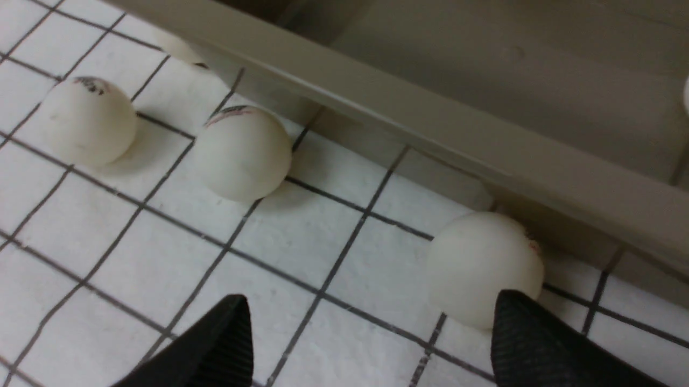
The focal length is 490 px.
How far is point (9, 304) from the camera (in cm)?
20.5
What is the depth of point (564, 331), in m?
0.095
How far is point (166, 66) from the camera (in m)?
0.260
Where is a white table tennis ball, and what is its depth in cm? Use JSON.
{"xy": [484, 259], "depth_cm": 15.9}
